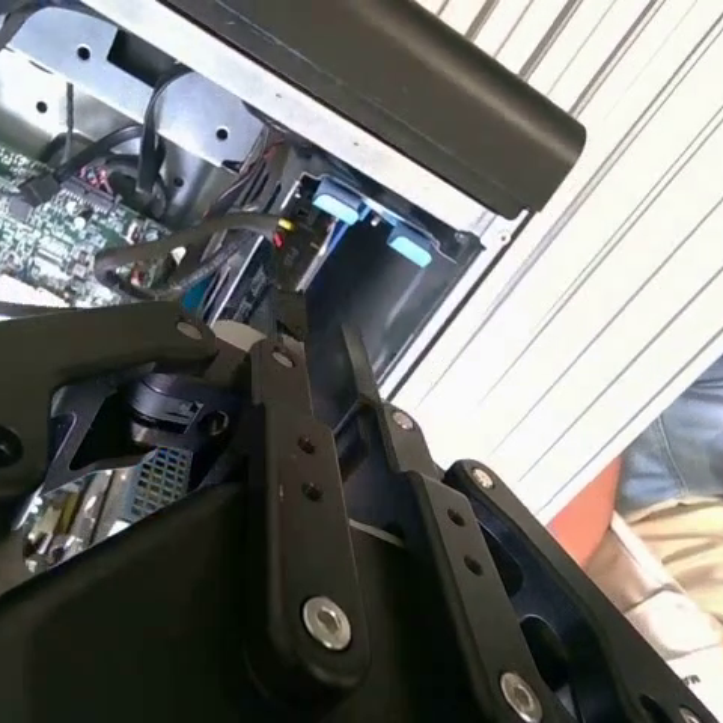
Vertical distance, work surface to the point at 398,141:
16.4 cm
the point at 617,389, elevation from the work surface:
0.0 cm
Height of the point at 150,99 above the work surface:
9.3 cm
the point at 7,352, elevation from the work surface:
28.5 cm
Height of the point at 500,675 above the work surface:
32.0 cm
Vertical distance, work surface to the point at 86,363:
28.0 cm
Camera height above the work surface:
35.8 cm
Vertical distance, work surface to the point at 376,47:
16.5 cm
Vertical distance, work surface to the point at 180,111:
9.3 cm
